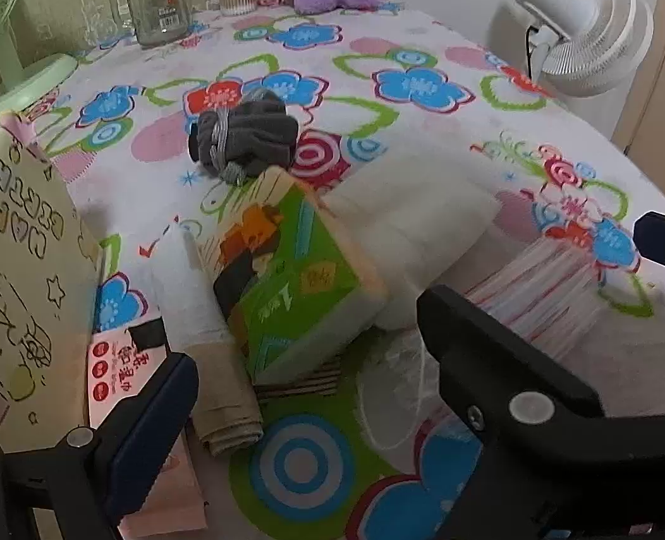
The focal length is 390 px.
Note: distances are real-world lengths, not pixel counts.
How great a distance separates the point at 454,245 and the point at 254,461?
4.59 inches

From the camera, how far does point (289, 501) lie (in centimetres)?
11.9

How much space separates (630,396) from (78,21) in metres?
0.763

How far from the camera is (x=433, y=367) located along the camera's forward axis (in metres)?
0.148

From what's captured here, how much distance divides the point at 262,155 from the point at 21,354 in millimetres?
156

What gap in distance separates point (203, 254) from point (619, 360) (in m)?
0.198

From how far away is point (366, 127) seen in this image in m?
0.250

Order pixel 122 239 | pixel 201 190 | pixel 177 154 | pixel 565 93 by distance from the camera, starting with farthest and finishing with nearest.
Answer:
pixel 565 93 → pixel 177 154 → pixel 201 190 → pixel 122 239

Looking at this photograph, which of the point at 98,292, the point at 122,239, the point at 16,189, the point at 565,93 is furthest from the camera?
the point at 565,93

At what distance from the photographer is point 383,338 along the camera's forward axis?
15.6 centimetres

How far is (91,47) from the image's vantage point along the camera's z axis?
460 mm

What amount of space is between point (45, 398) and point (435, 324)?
0.428 ft

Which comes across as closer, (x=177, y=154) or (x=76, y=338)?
(x=76, y=338)

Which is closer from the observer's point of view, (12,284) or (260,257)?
(12,284)

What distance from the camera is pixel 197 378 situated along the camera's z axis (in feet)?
0.367

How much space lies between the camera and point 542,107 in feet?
0.887

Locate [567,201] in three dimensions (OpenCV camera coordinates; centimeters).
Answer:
(14.3, -4.0, 20.3)

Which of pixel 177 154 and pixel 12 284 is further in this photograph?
pixel 177 154

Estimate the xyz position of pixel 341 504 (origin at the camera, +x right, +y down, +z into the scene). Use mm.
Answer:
(3, 82, 118)

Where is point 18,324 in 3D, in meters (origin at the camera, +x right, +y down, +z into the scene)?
(-0.106, 0.020, 0.099)

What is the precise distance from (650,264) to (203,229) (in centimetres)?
25.6

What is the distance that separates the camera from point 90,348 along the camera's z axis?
0.149 m

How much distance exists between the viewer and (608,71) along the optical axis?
0.477m
